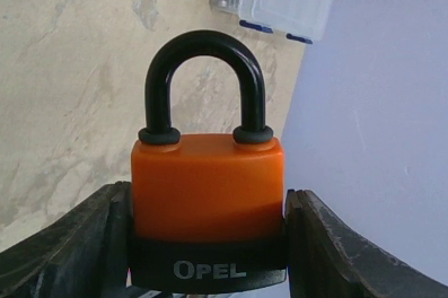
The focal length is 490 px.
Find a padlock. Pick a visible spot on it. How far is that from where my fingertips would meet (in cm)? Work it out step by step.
Where the fingertips would meet: at (210, 196), depth ≈ 14.8 cm
Padlock: at (207, 237), depth ≈ 12.8 cm
Ahead = object depth - fingertip depth = 12.8 - 14.8 = -2.0 cm
Right of the fingertips ≈ 0.0 cm
Down from the fingertips ≈ 0.8 cm
Total distance = sqrt(ahead^2 + right^2 + down^2) = sqrt((-2.0)^2 + 0.0^2 + 0.8^2) = 2.2 cm
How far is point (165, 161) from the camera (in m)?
0.125
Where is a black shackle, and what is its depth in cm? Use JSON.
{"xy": [200, 42], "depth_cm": 12.3}
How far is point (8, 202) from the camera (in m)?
0.295
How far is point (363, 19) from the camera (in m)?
0.687
